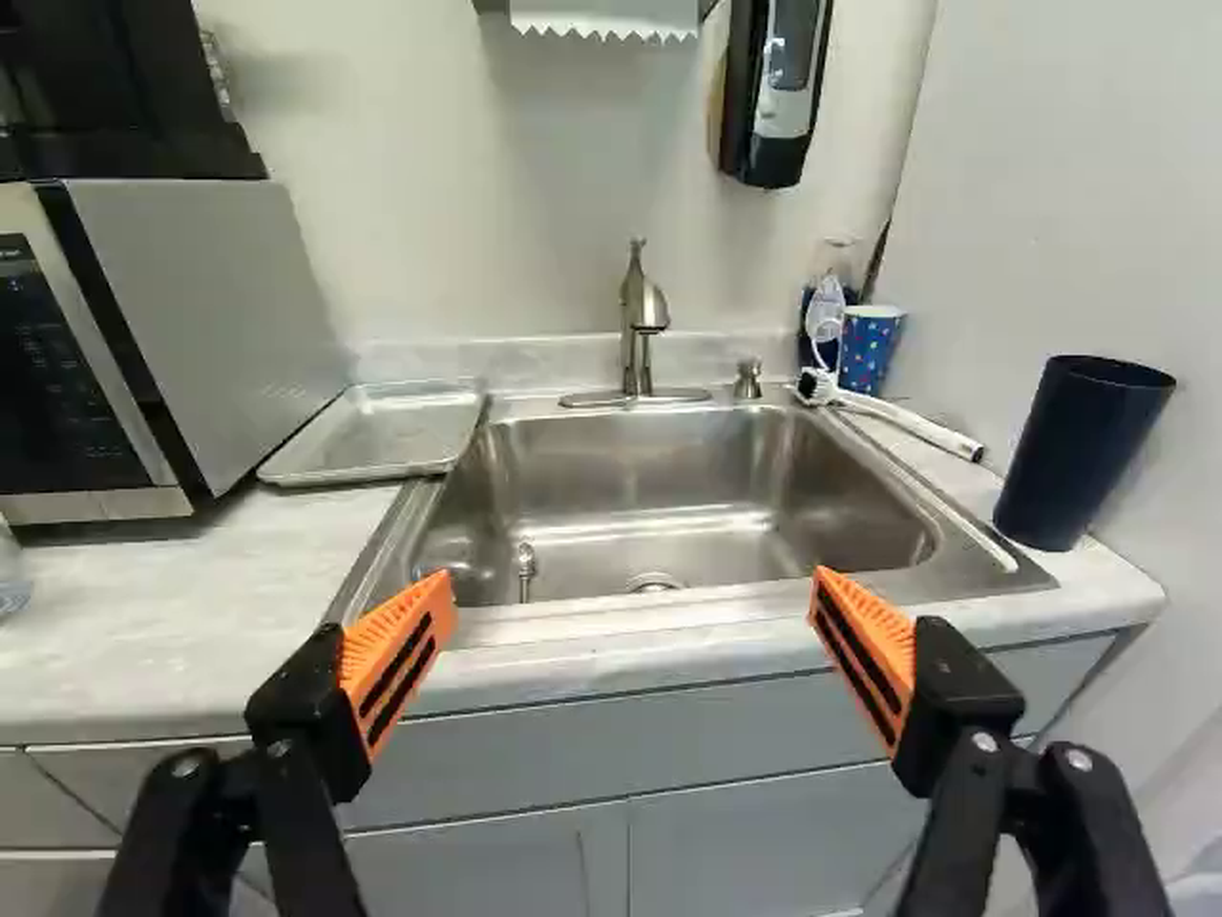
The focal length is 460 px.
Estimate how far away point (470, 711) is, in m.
0.345
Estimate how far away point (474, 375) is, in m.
0.806
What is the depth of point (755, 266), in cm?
79.7
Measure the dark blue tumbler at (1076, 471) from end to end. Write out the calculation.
True span ≈ 17.9 cm
Opposite edges: (1049, 548), (1116, 359)
Span in pixels = √((1116 - 1049)² + (548 - 359)²) = 201 px
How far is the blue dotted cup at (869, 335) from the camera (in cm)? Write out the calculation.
True span ≈ 12.8 cm
Opposite edges: (857, 389), (877, 306)
Span in pixels = √((877 - 857)² + (389 - 306)²) = 85 px
Depth = focal length · true span / span in pixels = 460 · 12.8 / 85 = 69.3 cm
